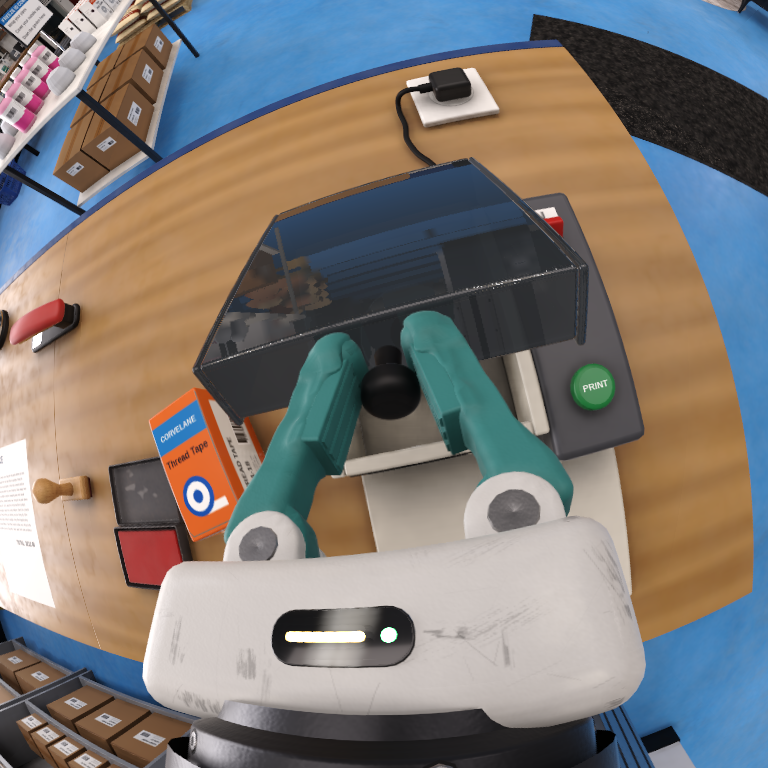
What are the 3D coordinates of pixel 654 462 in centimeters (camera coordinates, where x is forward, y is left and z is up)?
(26.3, -22.4, -6.5)

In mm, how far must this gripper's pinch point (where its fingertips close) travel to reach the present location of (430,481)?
195

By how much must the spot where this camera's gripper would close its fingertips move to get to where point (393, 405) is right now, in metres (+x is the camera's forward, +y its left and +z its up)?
(-0.011, -0.002, -0.016)

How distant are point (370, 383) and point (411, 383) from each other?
0.038ft

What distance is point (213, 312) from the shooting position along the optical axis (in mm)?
367

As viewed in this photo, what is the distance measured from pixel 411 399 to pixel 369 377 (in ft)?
0.04

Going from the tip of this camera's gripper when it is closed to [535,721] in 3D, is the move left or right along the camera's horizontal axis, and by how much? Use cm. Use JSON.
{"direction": "right", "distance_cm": 1.6}

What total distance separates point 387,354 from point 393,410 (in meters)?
0.02

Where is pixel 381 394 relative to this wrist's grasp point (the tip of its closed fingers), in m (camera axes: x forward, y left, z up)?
(-0.014, 0.001, -0.013)

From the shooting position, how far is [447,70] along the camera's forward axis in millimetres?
314

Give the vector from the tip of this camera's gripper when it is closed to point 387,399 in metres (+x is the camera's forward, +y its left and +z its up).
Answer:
(-0.013, -0.001, -0.015)

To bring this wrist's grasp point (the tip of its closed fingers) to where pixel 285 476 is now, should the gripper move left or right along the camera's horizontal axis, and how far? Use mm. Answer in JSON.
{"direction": "left", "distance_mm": 23}

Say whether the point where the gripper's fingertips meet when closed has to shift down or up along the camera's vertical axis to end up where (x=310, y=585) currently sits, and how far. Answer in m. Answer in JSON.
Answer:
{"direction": "down", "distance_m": 0.038}

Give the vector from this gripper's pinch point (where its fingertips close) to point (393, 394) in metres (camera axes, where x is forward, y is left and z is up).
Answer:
(-0.014, -0.002, -0.013)

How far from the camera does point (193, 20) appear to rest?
2.03 metres

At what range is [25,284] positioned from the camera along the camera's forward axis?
0.49 m

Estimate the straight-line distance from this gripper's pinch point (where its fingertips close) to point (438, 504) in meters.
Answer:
0.20

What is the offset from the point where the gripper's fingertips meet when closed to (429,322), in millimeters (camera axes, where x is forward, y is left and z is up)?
(-17, -12, 7)

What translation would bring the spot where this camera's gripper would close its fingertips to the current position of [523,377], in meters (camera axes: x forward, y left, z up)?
(0.102, -0.084, -0.006)

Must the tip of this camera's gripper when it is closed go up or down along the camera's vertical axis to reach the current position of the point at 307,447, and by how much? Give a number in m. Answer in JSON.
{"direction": "down", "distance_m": 0.026}
